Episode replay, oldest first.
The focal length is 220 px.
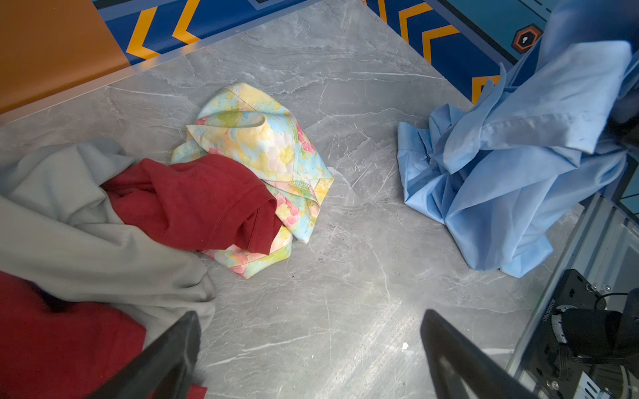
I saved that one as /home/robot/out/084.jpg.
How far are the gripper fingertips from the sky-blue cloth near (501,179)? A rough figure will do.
31 cm
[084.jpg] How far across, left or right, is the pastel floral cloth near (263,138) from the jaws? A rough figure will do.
left: 5 cm
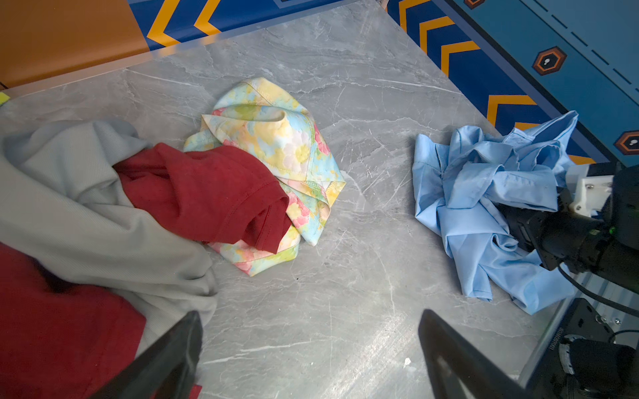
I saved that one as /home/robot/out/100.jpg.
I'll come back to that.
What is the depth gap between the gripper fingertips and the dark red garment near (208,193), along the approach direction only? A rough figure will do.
13 cm
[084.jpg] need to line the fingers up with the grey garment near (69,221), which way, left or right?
left
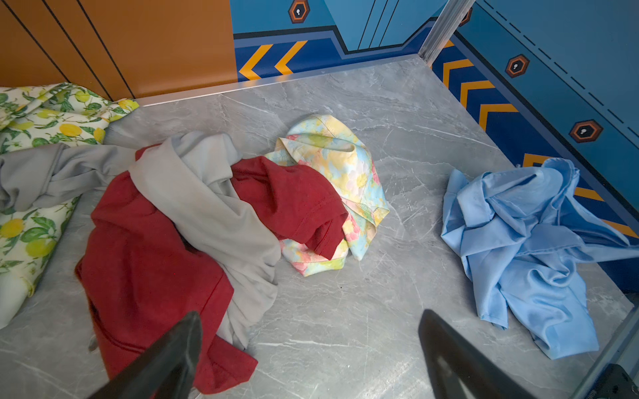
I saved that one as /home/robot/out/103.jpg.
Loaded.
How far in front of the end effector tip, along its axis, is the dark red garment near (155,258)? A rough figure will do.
11 cm
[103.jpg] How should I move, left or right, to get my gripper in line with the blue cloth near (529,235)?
right
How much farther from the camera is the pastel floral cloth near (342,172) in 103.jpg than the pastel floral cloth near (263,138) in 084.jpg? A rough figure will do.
6 cm
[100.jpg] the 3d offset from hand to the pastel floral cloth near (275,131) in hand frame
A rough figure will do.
left: 4 cm; up: 4 cm; forward: 19 cm
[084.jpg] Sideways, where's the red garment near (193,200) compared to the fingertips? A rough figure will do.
left: 11 cm
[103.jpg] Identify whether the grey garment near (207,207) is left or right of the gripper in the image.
left
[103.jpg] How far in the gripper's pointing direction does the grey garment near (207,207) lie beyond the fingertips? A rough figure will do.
14 cm
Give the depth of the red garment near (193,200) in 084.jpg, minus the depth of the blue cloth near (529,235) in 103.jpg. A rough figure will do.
-15 cm
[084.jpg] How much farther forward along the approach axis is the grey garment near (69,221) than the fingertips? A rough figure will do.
10 cm
